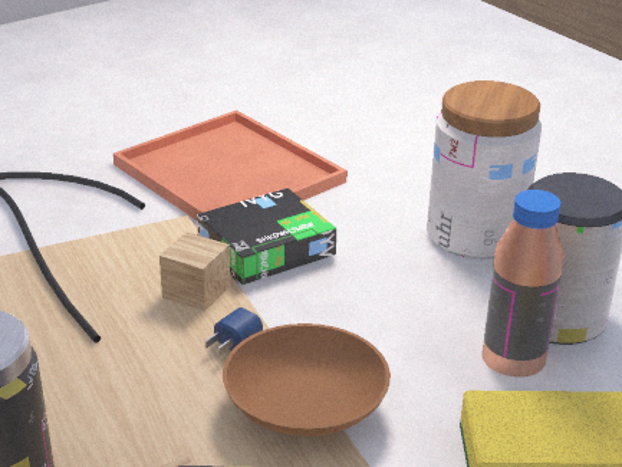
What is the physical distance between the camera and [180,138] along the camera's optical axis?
1114mm

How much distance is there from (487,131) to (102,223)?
0.34 metres

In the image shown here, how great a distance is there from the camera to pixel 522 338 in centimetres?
79.5

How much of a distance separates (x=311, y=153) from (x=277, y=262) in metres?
0.19

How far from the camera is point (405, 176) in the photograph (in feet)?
3.50

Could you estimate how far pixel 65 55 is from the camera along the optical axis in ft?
4.27

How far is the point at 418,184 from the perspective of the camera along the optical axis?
1054 millimetres

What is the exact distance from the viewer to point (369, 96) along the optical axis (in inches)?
47.86

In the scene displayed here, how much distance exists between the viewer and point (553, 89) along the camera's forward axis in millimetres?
1237

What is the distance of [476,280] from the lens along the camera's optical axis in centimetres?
91.9

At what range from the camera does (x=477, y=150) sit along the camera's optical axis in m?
0.89

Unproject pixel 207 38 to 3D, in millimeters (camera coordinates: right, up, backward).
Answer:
(-123, 231, -1350)

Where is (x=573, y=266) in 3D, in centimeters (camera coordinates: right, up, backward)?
(18.6, -2.4, -80.7)

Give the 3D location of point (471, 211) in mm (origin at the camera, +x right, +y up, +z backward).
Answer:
(130, 17, -918)
